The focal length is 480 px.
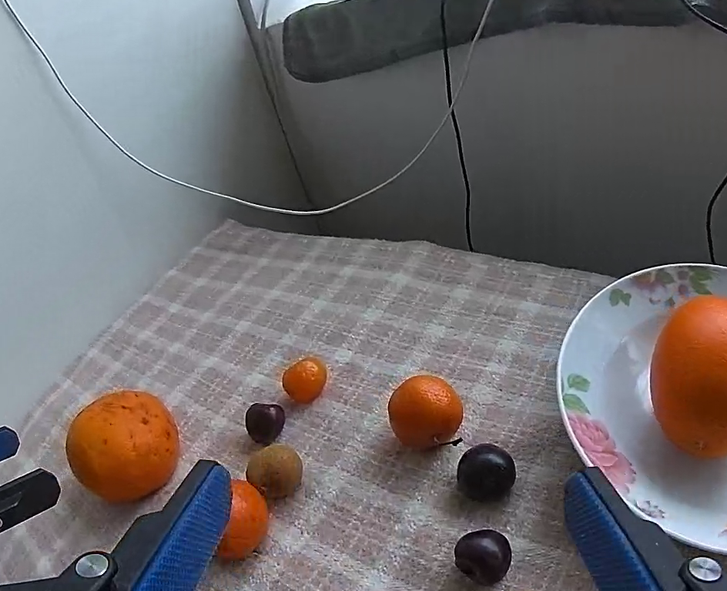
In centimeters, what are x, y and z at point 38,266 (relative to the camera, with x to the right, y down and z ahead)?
(-29.8, -3.4, 36.1)

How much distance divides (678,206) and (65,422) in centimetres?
55.3

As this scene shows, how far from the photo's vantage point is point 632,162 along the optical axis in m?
0.352

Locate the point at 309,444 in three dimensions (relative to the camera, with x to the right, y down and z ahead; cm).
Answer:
(-3.1, 8.3, 25.6)

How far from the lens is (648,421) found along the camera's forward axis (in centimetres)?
19.7

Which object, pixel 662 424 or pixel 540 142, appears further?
pixel 540 142

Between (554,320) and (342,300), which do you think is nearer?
(554,320)

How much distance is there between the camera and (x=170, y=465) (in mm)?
253

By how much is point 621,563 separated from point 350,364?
0.238 metres

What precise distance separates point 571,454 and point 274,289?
264 mm

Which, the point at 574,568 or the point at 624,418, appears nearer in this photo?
the point at 574,568

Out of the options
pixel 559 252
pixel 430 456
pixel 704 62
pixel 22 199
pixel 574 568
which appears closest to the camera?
pixel 574 568

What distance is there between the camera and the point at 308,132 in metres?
0.558

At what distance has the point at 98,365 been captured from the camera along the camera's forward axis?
37.9 centimetres

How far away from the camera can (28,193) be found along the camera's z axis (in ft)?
1.118

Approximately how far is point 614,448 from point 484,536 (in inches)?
2.71

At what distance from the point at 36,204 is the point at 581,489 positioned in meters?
0.450

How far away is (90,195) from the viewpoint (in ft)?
1.295

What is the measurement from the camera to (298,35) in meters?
0.467

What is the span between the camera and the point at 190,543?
82 mm

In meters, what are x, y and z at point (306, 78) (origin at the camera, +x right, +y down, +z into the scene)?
(-0.067, -0.247, 0.500)

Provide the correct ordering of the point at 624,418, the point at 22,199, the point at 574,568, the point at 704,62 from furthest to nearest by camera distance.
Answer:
the point at 22,199 > the point at 704,62 > the point at 624,418 > the point at 574,568

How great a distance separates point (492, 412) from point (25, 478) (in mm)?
238
